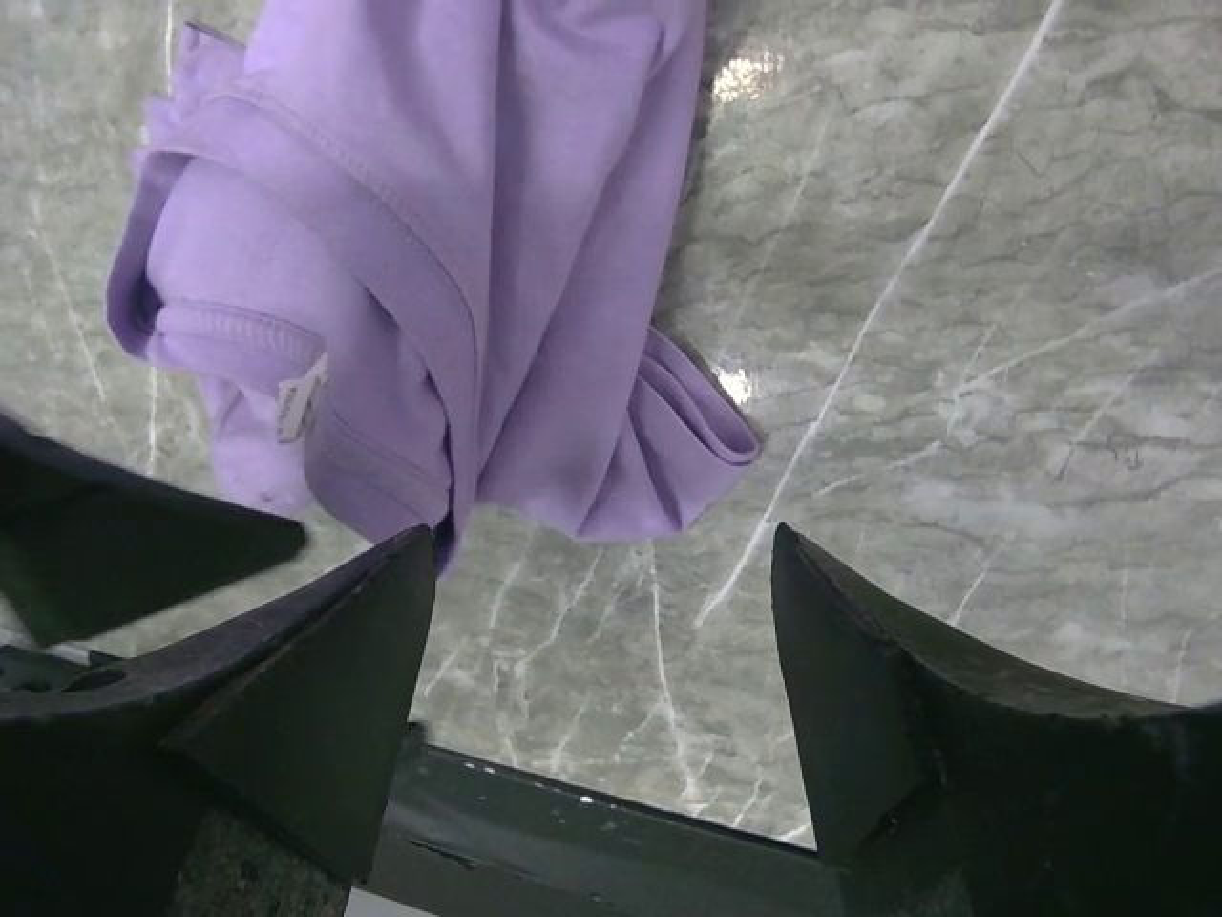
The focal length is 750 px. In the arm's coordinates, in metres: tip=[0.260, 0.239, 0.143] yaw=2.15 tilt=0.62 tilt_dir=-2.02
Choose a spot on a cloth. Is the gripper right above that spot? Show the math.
Cloth: at (422, 191)
Spot straight below the gripper: (743, 384)
Gap right in the picture ≈ -0.076 m
Gap up in the picture ≈ 0.065 m
Picture right, in the arm's axes = (cos(yaw), sin(yaw)) = (cos(2.15), sin(2.15)) = (-0.547, 0.837)
Picture up, in the arm's axes = (-sin(yaw), cos(yaw)) = (-0.837, -0.547)
Move = gap right * picture right + gap up * picture up = -0.076 * (-0.547, 0.837) + 0.065 * (-0.837, -0.547) = (-0.013, -0.099) m
Target = tip + move = (0.260, 0.239) + (-0.013, -0.099) = (0.247, 0.140) m
Distance to move = sqrt((-0.013)^2 + (-0.099)^2) = 0.100 m
Lined up (within 0.02 m)? 0.100 >= 0.02, so no
